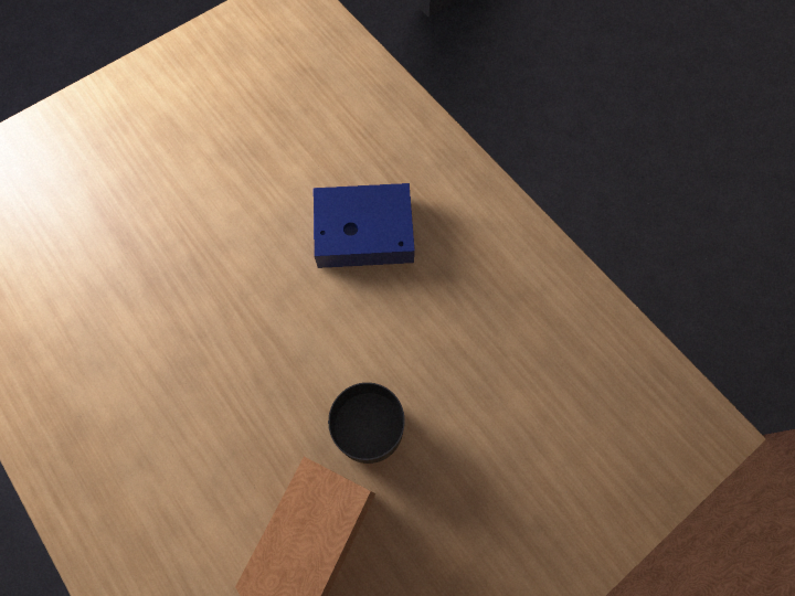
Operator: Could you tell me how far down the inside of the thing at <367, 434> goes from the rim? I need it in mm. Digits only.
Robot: 58
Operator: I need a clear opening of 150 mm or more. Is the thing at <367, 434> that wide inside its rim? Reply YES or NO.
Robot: NO.
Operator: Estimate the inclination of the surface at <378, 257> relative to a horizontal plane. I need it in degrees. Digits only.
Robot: 88
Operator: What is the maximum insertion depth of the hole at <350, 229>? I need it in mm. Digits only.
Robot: 10
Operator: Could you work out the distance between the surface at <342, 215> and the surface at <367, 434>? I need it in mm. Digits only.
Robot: 280
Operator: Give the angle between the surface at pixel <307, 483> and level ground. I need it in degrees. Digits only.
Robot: 60
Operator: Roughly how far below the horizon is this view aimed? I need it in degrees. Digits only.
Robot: 70
